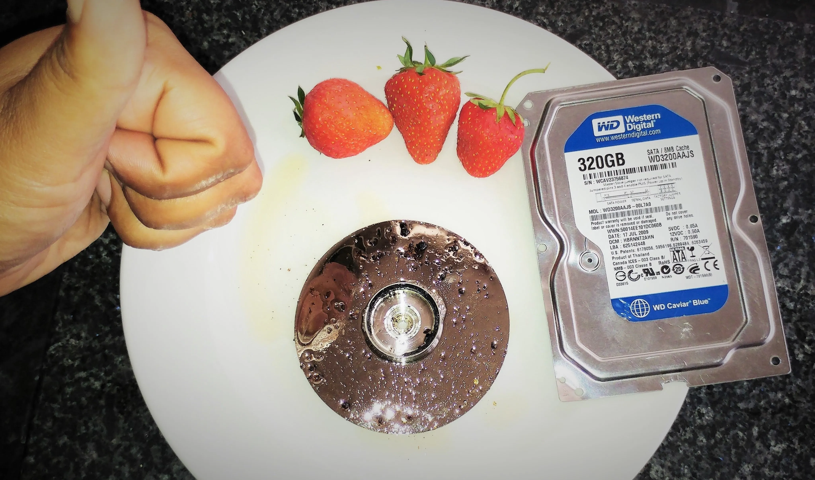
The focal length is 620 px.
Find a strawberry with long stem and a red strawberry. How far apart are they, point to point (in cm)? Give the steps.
Strawberry with long stem: pixel (489, 131), depth ~ 28.3 cm
Red strawberry: pixel (424, 102), depth ~ 28.1 cm
Offset across the image ~ 3.2 cm
Depth offset = 28.3 - 28.1 = 0.2 cm
Straight-line distance = sqrt(offset across the image**2 + depth offset**2) = sqrt(3.2**2 + 0.2**2) = 3.2 cm
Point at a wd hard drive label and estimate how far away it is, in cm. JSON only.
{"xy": [648, 211], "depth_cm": 29.8}
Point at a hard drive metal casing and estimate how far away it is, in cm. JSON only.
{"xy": [648, 236], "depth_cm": 29.7}
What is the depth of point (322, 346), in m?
0.294
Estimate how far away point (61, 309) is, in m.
0.315
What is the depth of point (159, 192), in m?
0.254
